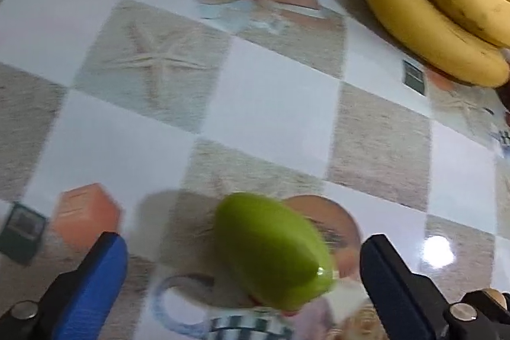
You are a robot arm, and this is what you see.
### Quick check: width of the green fruit at pixel <278, 256> in cm? Digits only.
3.5

### How far off is the green fruit at pixel <278, 256> from whoever took this picture in cm? Digits only.
12.7

